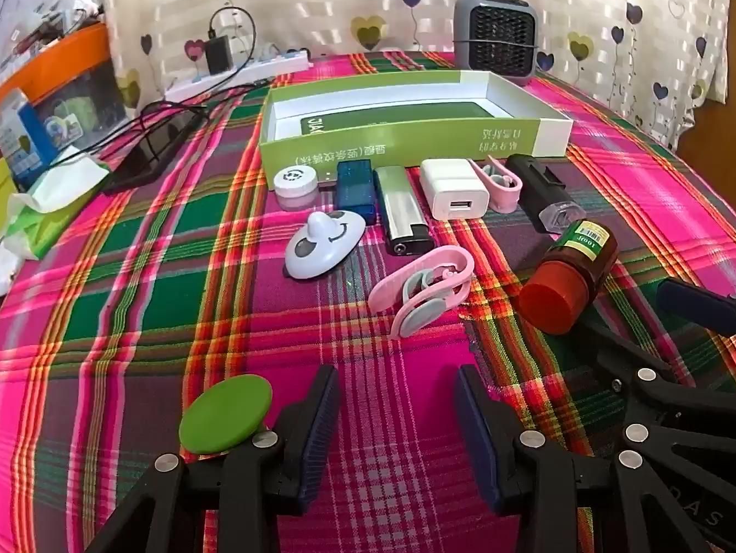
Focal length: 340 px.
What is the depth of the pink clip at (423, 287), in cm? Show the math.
Physical size ≈ 2.5 cm
Opposite edges: (409, 264), (440, 314)
Size in the image = √((440 - 409)² + (314 - 264)²) = 59 px
Depth = focal length · physical size / size in the image = 340 · 2.5 / 59 = 14.4 cm
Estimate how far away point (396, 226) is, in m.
0.171
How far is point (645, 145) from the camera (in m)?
0.297
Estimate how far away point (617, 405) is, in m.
0.114
